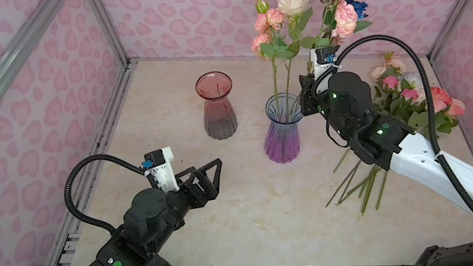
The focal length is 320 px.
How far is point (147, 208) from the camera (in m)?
0.539
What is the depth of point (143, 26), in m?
1.155
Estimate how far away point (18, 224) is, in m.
0.756
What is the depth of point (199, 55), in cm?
125.8
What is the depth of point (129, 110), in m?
1.100
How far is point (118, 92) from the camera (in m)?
1.190
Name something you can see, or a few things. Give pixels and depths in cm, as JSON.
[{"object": "left diagonal aluminium frame bar", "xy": [43, 15], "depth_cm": 78.6}, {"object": "red glass vase", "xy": [220, 122], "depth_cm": 93.9}]
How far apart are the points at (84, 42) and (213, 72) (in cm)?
45.9
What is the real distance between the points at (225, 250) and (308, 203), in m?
0.246
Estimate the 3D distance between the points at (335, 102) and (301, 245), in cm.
45.0
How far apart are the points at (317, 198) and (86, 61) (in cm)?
83.1
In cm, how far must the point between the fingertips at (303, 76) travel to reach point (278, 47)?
8.9
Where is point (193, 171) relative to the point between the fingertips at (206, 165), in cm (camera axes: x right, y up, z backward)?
-1.0, 0.9, 9.2
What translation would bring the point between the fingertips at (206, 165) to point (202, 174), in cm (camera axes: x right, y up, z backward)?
0.9, 0.5, 9.5
